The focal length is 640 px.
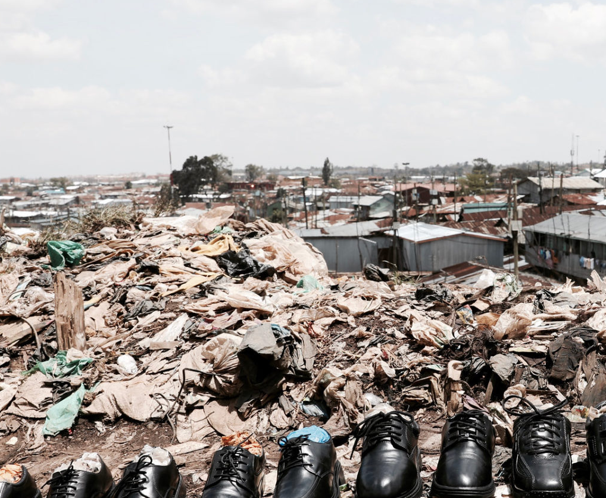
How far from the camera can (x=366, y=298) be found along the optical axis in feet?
16.4

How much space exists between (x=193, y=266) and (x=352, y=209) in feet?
143

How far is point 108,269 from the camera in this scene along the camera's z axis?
6303 millimetres

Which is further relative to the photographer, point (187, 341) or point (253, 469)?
point (187, 341)

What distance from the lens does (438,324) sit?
4070 mm

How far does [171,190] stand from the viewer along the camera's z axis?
1093 cm

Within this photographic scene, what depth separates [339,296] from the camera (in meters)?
5.18

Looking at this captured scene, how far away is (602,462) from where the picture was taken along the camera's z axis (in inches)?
86.4

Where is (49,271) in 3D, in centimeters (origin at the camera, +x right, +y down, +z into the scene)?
(-254, 25, 655)

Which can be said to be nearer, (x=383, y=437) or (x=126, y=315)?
(x=383, y=437)

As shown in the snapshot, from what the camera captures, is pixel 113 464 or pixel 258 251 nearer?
pixel 113 464

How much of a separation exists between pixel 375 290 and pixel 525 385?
2.30 meters

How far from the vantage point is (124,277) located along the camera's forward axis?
240 inches

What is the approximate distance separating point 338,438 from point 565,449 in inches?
47.4

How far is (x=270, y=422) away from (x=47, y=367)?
6.01 ft

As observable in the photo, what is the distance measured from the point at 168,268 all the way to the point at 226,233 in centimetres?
123

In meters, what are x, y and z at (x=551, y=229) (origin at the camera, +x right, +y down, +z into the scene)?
(11.37, -0.82, 28.73)

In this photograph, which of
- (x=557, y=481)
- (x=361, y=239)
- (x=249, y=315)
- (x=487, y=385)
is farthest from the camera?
(x=361, y=239)

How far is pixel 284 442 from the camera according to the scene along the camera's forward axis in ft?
8.85

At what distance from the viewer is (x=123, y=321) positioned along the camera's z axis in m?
5.20

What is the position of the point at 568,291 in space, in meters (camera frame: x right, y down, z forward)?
(2.12, 0.35, 4.94)

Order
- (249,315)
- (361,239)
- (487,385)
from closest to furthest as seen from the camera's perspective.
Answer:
(487,385)
(249,315)
(361,239)

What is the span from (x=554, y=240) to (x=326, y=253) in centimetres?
1269
